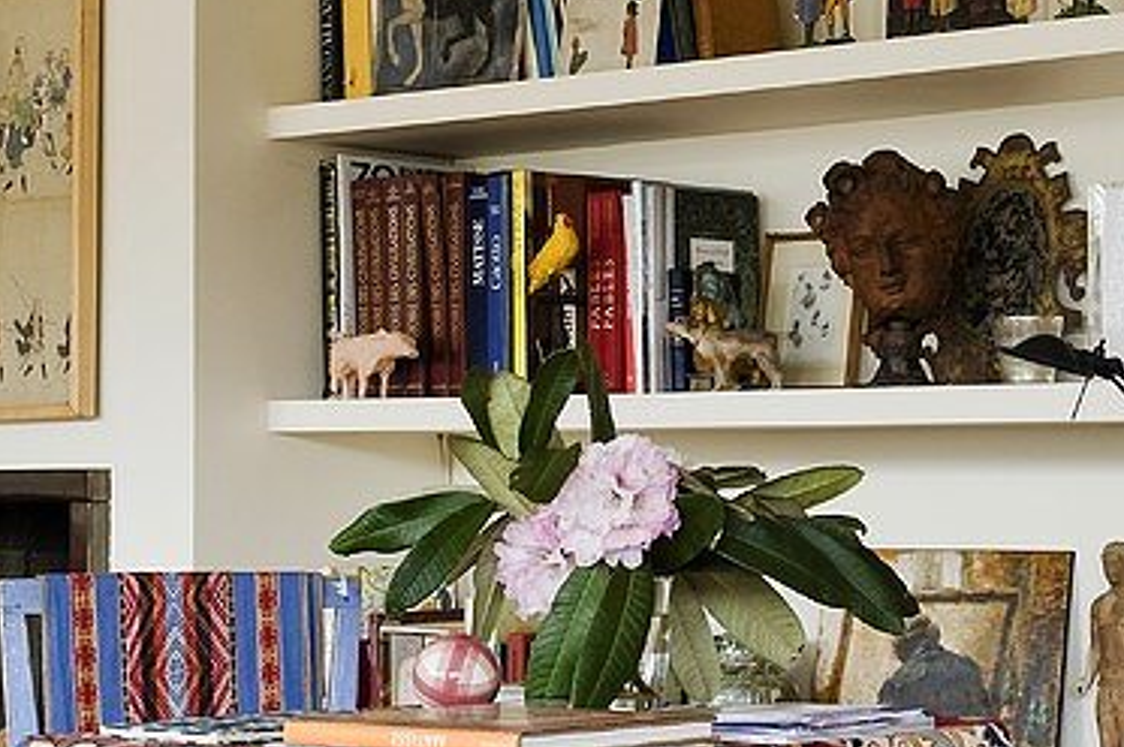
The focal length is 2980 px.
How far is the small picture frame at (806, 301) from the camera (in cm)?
477.0
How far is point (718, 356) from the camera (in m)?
4.55
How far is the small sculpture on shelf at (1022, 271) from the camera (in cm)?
448.0
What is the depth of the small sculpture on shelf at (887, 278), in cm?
432.8
